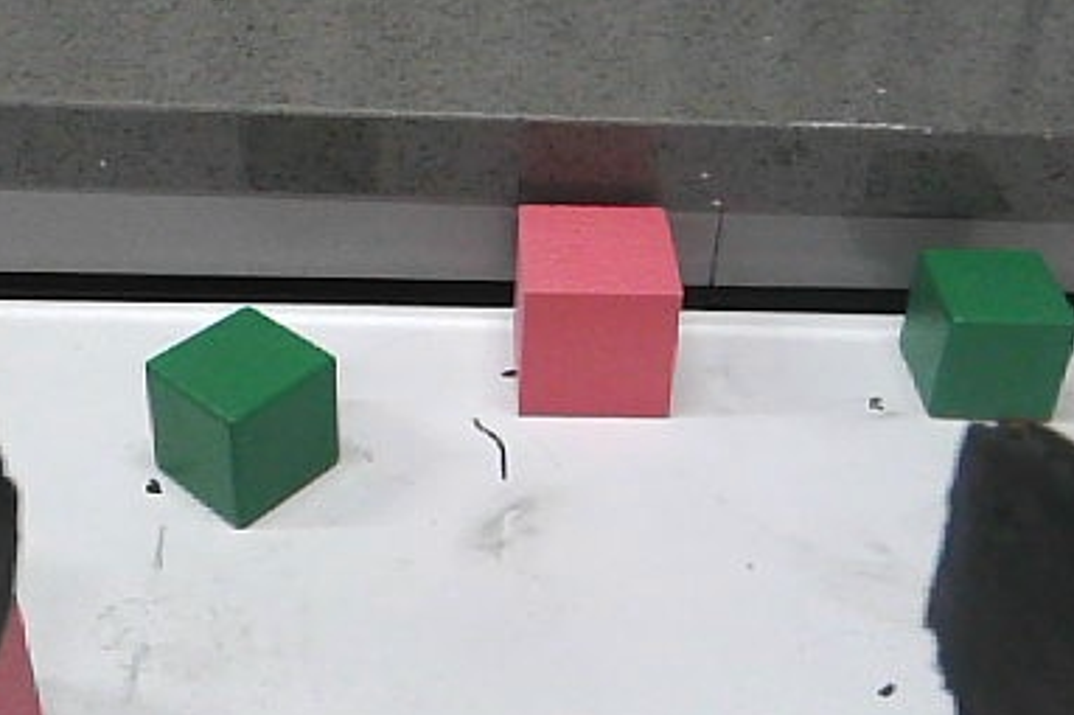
- If the green cube at (x=245, y=391) is struck on the side facing toward the pink block at (x=601, y=293), which way does it get knocked from the camera's view, right or left?
- left
- If a caption for this image read 'the green cube at (x=245, y=391) is on the left, the pink block at (x=601, y=293) is on the right', would the caption contain an error?
- no
